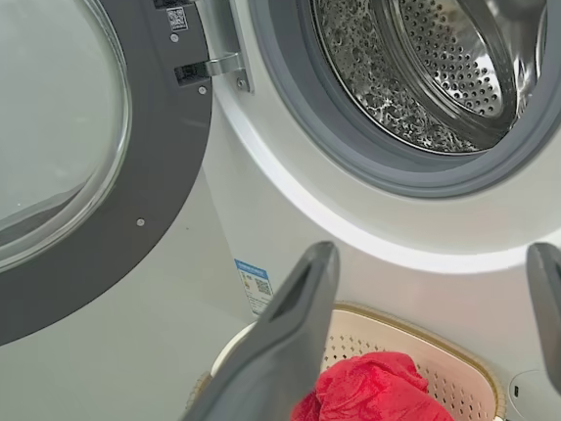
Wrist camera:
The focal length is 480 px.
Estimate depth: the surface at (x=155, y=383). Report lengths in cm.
Its depth is about 77.4 cm.
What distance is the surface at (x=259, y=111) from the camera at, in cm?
Close to 57.6 cm.
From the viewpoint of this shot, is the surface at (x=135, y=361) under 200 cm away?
Yes.
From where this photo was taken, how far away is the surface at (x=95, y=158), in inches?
It's 19.5 in away.
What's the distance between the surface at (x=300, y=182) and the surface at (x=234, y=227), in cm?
15.1 cm
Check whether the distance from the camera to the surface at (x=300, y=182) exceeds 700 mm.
No.
